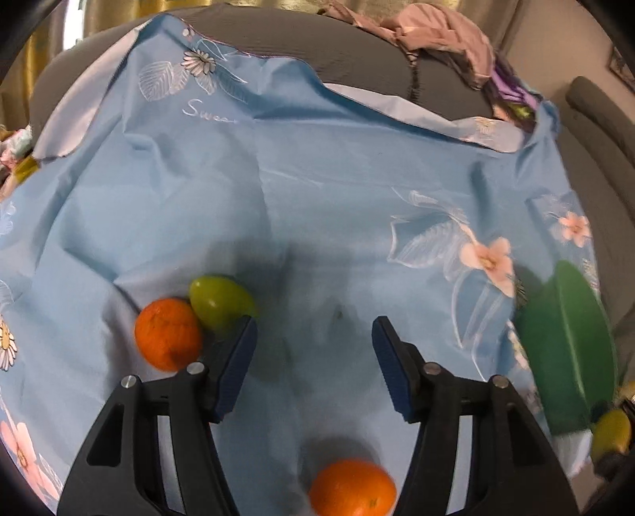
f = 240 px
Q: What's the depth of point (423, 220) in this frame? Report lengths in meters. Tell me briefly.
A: In camera coordinates, point (423, 220) has a depth of 0.212 m.
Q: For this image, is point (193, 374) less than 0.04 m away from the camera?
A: nope
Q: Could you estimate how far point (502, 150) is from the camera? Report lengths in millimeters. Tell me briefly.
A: Point (502, 150) sits 410 mm from the camera.
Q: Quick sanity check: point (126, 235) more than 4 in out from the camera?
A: yep
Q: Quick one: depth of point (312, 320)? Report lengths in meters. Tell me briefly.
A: Point (312, 320) is at a depth of 0.161 m.
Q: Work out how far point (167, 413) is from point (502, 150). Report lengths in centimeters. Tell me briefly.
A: Taking depth into account, point (167, 413) and point (502, 150) are 67.6 cm apart.
